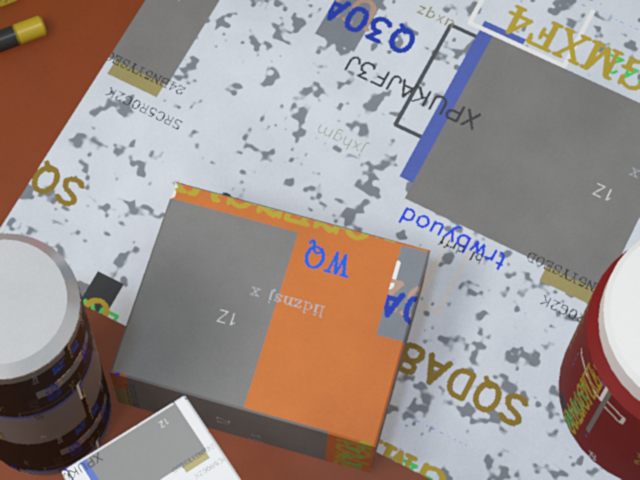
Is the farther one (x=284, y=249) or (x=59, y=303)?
(x=284, y=249)

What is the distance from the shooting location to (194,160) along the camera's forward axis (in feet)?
2.526

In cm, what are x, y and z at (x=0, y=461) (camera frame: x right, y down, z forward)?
(-12.9, 8.9, 71.8)

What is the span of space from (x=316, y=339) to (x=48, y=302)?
133 mm

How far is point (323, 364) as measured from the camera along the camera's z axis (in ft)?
2.274

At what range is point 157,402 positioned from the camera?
0.711 meters

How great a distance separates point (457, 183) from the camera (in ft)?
2.522

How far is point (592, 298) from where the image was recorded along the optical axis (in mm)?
666

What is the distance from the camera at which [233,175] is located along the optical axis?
76.8 cm

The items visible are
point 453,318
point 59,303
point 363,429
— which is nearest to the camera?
point 59,303

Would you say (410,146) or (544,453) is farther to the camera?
(410,146)

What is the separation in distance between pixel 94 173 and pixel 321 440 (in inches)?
6.37

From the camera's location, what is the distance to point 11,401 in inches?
24.35

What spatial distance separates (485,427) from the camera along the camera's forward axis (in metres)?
0.727

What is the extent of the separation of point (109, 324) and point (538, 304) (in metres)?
0.180

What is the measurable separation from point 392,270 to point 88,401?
13.3 cm

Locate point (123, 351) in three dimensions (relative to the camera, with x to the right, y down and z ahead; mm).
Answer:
(-77, 43, 693)
